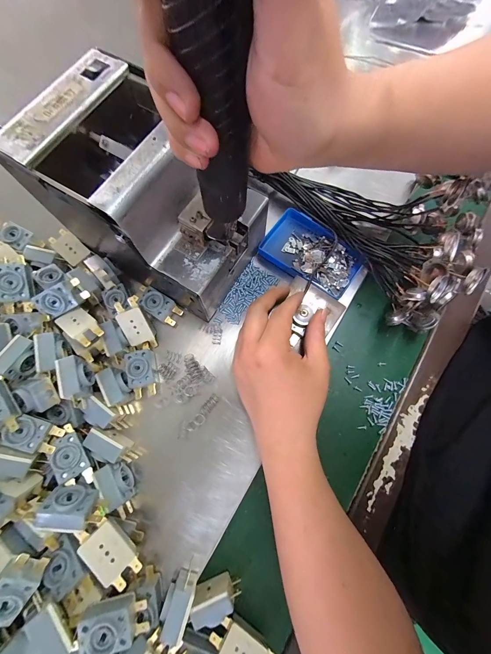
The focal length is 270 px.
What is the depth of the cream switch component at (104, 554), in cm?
21.8
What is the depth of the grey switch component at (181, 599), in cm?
22.5
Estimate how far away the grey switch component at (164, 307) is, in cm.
30.3
